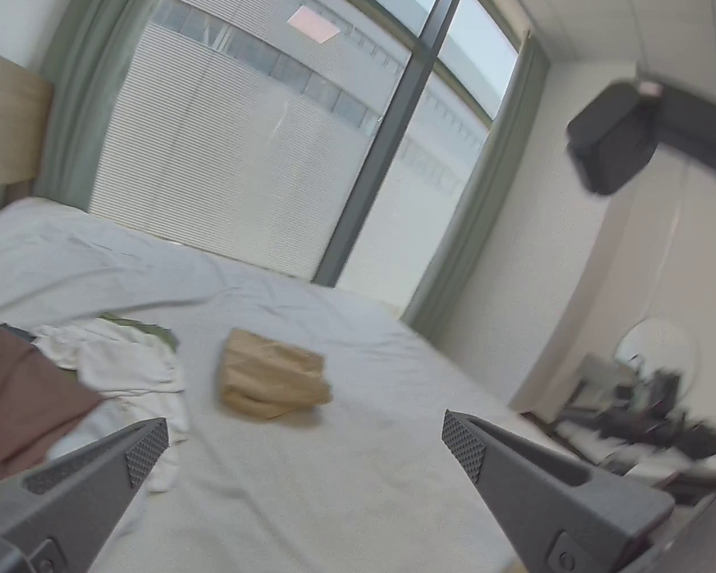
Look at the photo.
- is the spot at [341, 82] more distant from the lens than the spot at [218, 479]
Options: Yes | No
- Yes
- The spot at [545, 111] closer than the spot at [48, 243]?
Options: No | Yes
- No
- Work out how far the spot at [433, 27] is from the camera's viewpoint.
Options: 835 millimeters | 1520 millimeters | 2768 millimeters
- 1520 millimeters
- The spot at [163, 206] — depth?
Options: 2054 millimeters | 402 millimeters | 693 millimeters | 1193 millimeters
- 1193 millimeters
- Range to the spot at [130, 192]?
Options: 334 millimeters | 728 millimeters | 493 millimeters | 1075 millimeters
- 1075 millimeters
